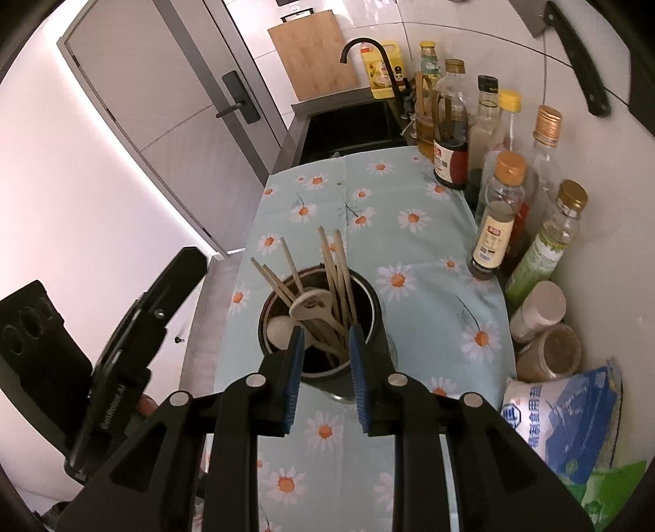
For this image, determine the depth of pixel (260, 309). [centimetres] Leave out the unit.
42.9
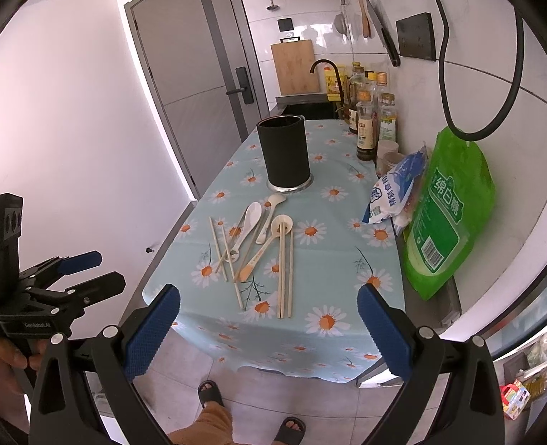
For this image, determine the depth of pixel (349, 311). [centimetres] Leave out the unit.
28.7
